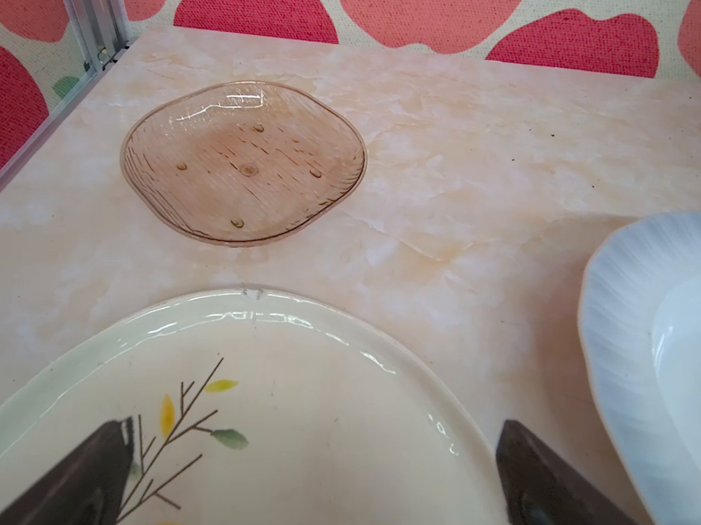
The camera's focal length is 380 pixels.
- Pushing the amber plate at (x=240, y=166) leftward: does that bring it nearer the image centre?
= no
- Sharing only one half of the picture, left or right, which half would mostly show the amber plate at (x=240, y=166)?
= left
